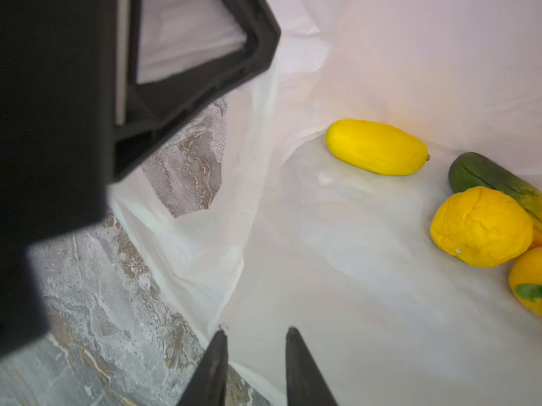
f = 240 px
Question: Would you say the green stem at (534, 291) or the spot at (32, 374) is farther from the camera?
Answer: The green stem at (534, 291) is farther.

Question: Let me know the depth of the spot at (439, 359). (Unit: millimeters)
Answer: About 226mm from the camera.

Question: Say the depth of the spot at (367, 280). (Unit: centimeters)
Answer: Looks like 25.7cm.

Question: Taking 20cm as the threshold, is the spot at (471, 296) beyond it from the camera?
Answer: yep

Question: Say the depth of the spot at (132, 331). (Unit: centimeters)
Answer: Somewhere near 21.9cm.

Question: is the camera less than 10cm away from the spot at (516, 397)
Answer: nope

